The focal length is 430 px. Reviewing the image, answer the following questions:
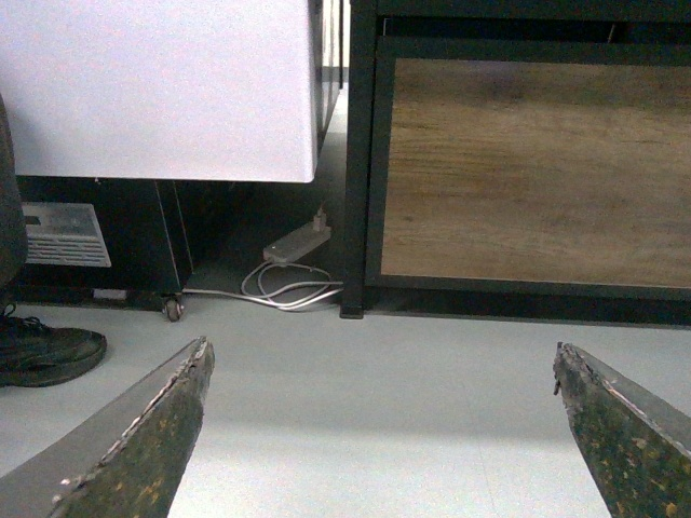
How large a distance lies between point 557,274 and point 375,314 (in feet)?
1.303

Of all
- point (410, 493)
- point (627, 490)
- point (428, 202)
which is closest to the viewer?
point (627, 490)

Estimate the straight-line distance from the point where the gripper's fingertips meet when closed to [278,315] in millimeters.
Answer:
865

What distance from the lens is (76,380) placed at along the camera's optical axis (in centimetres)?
81.6

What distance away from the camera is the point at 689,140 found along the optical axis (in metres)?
0.748

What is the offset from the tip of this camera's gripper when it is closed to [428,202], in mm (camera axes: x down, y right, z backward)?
(-139, 151, -727)

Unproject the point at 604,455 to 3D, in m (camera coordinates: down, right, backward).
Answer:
(0.037, 0.050, -0.083)

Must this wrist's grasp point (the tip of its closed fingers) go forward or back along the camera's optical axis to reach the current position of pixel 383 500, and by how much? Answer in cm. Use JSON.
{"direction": "forward", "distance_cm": 53.9}

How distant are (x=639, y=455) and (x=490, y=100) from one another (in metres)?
0.744

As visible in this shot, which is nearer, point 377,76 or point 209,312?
point 377,76

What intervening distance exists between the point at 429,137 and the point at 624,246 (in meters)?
0.472

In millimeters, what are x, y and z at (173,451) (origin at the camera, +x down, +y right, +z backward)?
(36, -33, -81)

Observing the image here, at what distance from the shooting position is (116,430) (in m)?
0.068

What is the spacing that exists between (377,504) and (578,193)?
65.0cm

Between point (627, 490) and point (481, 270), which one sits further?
point (481, 270)

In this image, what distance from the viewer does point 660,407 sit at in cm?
7.5

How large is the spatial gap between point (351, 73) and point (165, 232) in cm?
48.7

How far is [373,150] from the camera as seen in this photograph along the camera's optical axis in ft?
2.500

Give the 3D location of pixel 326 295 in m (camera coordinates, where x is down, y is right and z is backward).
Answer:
(0.072, -0.042, -0.987)

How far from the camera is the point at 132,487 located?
6.9 cm

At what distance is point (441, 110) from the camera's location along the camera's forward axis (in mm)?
736

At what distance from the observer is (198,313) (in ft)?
3.096

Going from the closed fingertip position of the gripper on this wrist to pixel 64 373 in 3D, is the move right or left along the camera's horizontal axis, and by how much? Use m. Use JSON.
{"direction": "left", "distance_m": 0.540}

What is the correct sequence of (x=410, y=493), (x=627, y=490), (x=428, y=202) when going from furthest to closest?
(x=428, y=202) → (x=410, y=493) → (x=627, y=490)

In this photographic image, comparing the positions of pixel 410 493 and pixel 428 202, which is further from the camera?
pixel 428 202

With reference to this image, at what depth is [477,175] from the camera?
0.795 metres

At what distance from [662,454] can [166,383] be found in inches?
3.37
